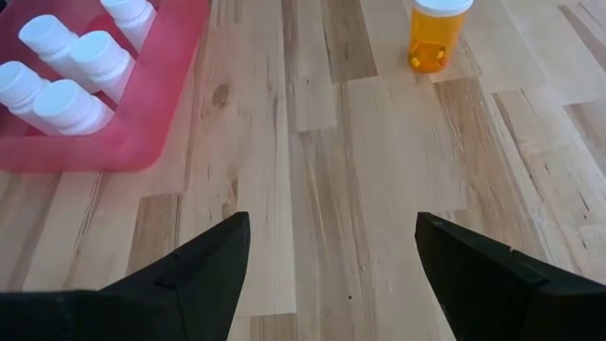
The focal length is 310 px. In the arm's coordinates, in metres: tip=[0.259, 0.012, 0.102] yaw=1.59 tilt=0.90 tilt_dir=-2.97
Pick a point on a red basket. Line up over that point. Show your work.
Red basket: at (123, 150)
Going straight down, the gripper lands at: (355, 282)
Offset right in the image ≈ -0.175 m
Offset up in the image ≈ 0.099 m
Image right, in the arm's axes = (cos(yaw), sin(yaw)) = (cos(1.59), sin(1.59)) = (-0.019, 1.000)
Image up, in the arm's axes = (-sin(yaw), cos(yaw)) = (-1.000, -0.019)
Move = offset right × image right + offset up × image up = -0.175 × (-0.019, 1.000) + 0.099 × (-1.000, -0.019) = (-0.096, -0.177) m
New position = tip + move = (0.259, 0.012) + (-0.096, -0.177) = (0.163, -0.165) m
Distance to move = √((-0.096)² + (-0.177)²) = 0.201 m
Lined up already (within 0.02 m)? 0.201 ≥ 0.02, so no
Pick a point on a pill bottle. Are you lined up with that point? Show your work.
Pill bottle: at (438, 14)
Going straight down, the gripper lands at: (355, 282)
Offset right in the image ≈ 0.079 m
Offset up in the image ≈ 0.176 m
Image right, in the arm's axes = (cos(yaw), sin(yaw)) = (cos(1.59), sin(1.59)) = (-0.019, 1.000)
Image up, in the arm's axes = (-sin(yaw), cos(yaw)) = (-1.000, -0.019)
Move = offset right × image right + offset up × image up = 0.079 × (-0.019, 1.000) + 0.176 × (-1.000, -0.019) = (-0.178, 0.076) m
New position = tip + move = (0.259, 0.012) + (-0.178, 0.076) = (0.081, 0.088) m
Distance to move = √((-0.178)² + 0.076²) = 0.194 m
Lined up (within 0.02 m)? 0.194 ≥ 0.02, so no
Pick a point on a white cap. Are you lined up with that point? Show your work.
White cap: at (44, 34)
Going straight down, the gripper lands at: (355, 282)
Offset right in the image ≈ -0.256 m
Offset up in the image ≈ 0.206 m
Image right, in the arm's axes = (cos(yaw), sin(yaw)) = (cos(1.59), sin(1.59)) = (-0.019, 1.000)
Image up, in the arm's axes = (-sin(yaw), cos(yaw)) = (-1.000, -0.019)
Move = offset right × image right + offset up × image up = -0.256 × (-0.019, 1.000) + 0.206 × (-1.000, -0.019) = (-0.201, -0.260) m
New position = tip + move = (0.259, 0.012) + (-0.201, -0.260) = (0.058, -0.248) m
Distance to move = √((-0.201)² + (-0.260)²) = 0.329 m
Lined up (within 0.02 m)? 0.329 ≥ 0.02, so no
